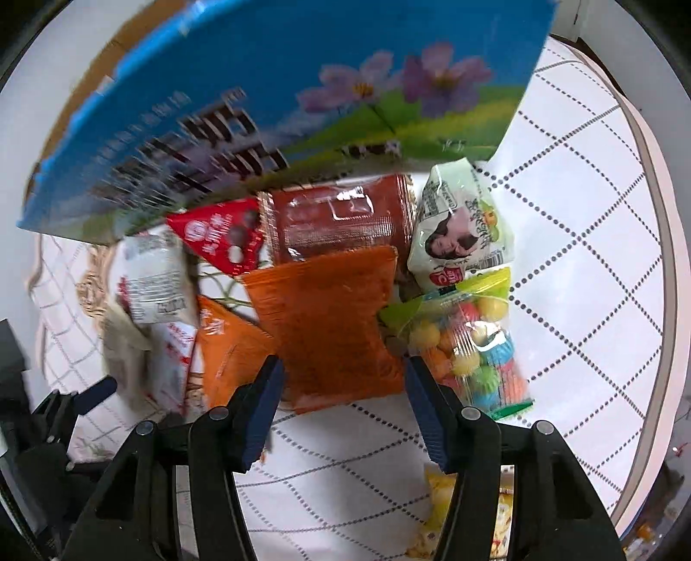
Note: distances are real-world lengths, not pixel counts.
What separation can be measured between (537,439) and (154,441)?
0.11 metres

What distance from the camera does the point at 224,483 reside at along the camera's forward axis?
0.04 m

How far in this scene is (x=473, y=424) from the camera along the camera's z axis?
6.3 cm

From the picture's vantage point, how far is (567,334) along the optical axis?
0.13 meters

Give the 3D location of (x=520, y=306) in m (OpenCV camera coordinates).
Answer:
(0.105, 0.009, 0.139)

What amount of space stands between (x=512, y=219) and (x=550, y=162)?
0.204 ft

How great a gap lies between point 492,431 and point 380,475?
0.14 m

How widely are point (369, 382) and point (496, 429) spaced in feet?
0.35

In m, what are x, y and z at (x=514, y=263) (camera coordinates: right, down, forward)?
(0.100, -0.017, 0.139)

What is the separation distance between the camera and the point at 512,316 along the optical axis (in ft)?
0.46

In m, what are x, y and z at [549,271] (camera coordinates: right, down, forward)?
(0.127, -0.013, 0.133)

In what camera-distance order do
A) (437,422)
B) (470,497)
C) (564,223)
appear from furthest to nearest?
(564,223) → (437,422) → (470,497)

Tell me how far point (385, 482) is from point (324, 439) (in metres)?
0.06

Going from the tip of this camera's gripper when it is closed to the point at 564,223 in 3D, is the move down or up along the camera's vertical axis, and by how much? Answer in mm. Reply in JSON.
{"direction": "up", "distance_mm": 82}

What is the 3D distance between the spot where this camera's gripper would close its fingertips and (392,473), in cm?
10.6

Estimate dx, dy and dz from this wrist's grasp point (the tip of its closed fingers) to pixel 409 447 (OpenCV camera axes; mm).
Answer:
(41, 72, 31)

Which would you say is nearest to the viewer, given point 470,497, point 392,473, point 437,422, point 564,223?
point 470,497

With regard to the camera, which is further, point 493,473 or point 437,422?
point 437,422

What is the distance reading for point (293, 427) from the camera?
0.17m

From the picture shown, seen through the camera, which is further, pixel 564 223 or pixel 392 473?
pixel 392 473

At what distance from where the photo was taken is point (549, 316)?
133 millimetres

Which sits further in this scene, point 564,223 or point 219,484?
point 564,223

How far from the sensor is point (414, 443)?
15.9cm

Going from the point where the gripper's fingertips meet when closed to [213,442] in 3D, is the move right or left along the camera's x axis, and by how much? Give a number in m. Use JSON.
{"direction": "left", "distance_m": 0.037}

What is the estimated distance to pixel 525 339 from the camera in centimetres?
13.7

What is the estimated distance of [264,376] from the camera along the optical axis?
3.76 inches
